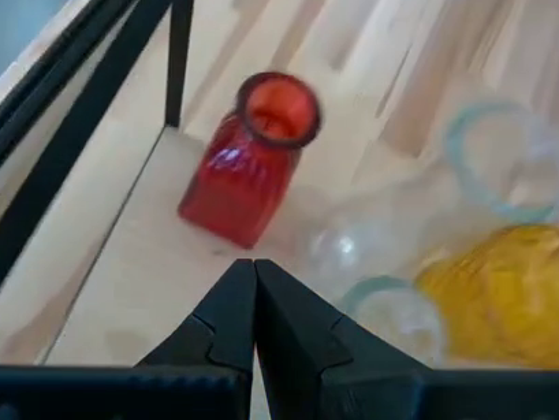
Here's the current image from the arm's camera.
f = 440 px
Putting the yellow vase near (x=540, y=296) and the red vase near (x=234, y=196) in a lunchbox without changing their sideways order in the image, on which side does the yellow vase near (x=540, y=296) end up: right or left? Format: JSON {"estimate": "right"}
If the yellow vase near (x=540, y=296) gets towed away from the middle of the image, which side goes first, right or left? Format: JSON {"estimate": "right"}
